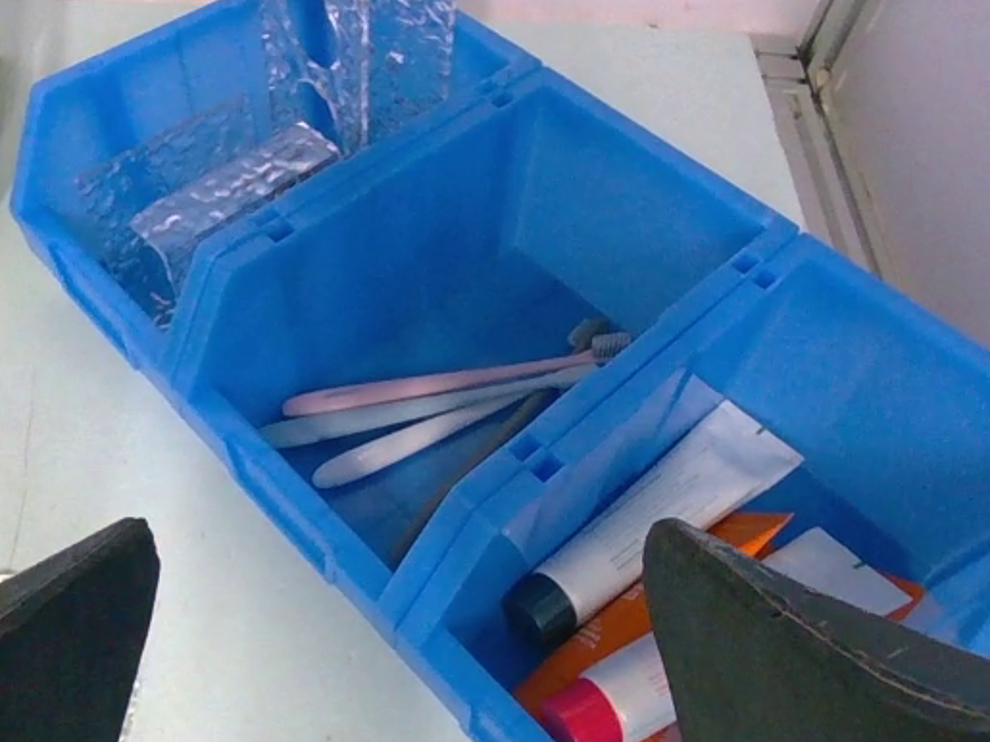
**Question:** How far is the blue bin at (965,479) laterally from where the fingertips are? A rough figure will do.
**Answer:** 24 centimetres to the right, approximately.

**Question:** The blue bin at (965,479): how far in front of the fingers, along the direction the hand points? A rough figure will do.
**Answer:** About 13 centimetres.

